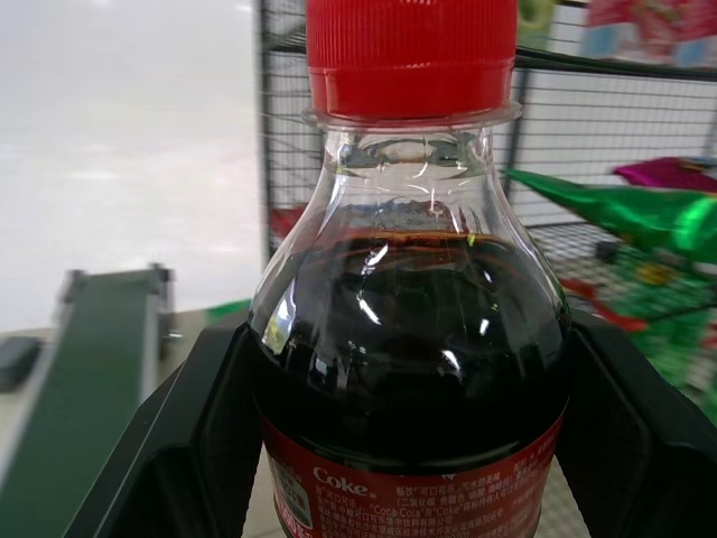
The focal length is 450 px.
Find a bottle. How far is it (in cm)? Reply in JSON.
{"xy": [449, 448], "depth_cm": 6.2}
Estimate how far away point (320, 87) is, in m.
0.07
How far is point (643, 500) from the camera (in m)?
0.06
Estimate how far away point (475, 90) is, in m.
0.06
